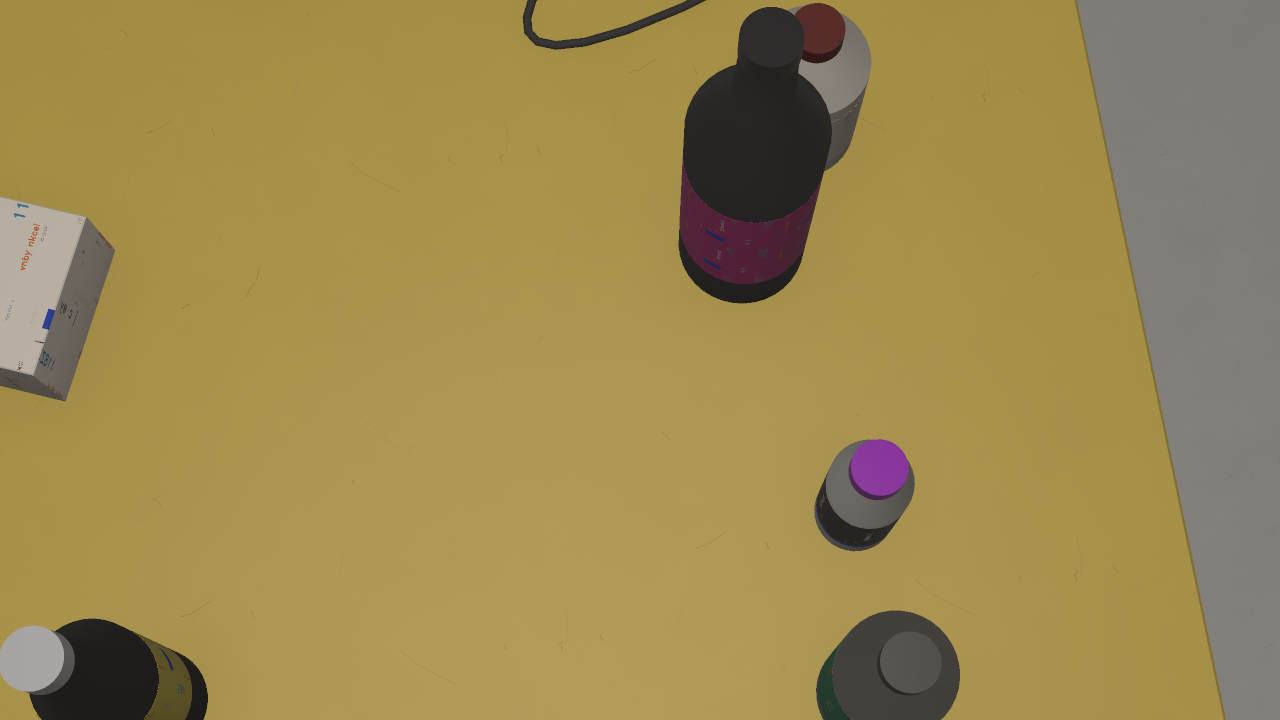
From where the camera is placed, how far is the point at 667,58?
1209 millimetres

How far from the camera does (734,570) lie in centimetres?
112.7

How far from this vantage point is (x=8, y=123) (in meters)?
1.20

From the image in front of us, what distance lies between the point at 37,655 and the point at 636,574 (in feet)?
1.19

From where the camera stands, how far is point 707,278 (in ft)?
3.75

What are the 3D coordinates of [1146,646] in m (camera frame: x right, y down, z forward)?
(0.291, 0.164, 1.115)

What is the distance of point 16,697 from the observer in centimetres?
111.0

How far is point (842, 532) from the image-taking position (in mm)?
1086

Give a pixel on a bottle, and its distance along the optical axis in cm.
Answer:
[864,494], 101.5 cm

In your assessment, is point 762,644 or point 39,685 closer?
point 39,685

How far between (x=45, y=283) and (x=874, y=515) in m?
0.48

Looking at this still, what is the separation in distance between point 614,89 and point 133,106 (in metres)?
0.30

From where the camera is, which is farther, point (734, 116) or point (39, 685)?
point (734, 116)

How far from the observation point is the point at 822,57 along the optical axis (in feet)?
3.48

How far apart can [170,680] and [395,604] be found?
0.15m

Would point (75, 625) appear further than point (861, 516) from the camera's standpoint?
No

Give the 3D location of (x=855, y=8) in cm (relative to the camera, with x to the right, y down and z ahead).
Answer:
(13.5, -22.0, 121.7)

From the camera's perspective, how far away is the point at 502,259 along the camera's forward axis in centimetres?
117.6
